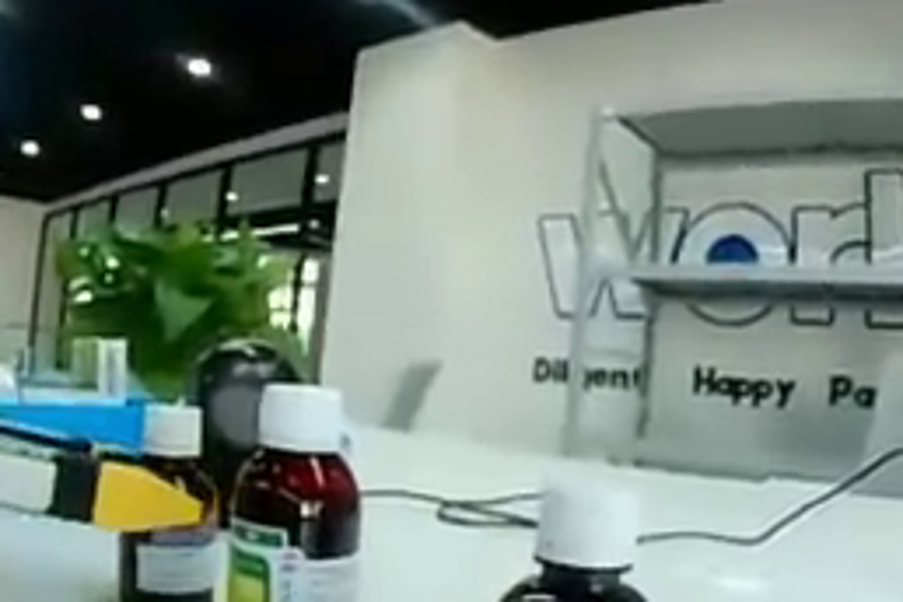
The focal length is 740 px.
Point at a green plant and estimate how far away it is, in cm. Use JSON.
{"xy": [173, 292], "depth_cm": 82.8}
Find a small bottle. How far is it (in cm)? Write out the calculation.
Position in the image: (295, 509)
Opposite edges: (232, 544), (358, 544)
Size in pixels = 358 - 232 = 126 px
Real size ~ 4.4 cm
Distance from the camera = focal length * real size / size in pixels = 740 * 4.4 / 126 = 25.8 cm
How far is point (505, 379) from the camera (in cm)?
321.1
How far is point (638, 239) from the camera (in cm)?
283.4
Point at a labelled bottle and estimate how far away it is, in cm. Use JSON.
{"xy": [173, 565], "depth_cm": 31.0}
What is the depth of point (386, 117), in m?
3.682
